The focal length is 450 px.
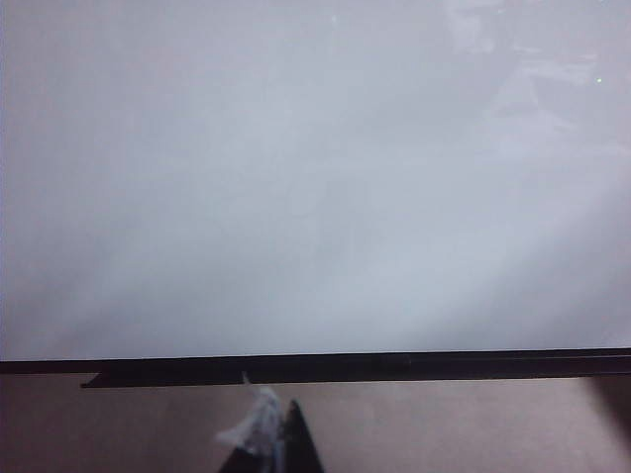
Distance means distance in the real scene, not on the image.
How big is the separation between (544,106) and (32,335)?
544mm

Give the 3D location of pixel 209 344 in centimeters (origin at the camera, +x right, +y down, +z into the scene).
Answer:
(-11.2, 11.5, 48.0)

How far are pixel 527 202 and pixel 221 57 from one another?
297 mm

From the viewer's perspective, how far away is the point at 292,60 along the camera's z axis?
0.370 m

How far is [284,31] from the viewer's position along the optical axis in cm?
36.2

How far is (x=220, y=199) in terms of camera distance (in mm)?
417

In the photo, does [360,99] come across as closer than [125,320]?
Yes

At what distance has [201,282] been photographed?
1.479ft

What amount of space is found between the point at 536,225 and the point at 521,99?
0.117m

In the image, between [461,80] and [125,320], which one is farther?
[125,320]

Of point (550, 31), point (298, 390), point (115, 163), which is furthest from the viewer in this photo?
point (298, 390)

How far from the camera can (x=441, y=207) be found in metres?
0.414

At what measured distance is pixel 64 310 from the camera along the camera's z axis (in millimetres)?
467

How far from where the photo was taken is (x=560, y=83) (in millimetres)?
370

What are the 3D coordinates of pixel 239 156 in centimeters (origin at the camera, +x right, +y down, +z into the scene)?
(-6.8, -7.1, 40.1)

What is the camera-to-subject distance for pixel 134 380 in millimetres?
472

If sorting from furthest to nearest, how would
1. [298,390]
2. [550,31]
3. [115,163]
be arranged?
[298,390] → [115,163] → [550,31]

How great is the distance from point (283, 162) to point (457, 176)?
0.512ft

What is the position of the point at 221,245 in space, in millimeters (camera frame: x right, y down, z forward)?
(-91, 9, 435)

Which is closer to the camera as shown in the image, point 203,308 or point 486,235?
point 486,235

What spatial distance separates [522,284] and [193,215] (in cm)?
32.6

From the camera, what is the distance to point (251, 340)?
1.566 ft

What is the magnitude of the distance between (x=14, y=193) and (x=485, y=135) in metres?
0.427
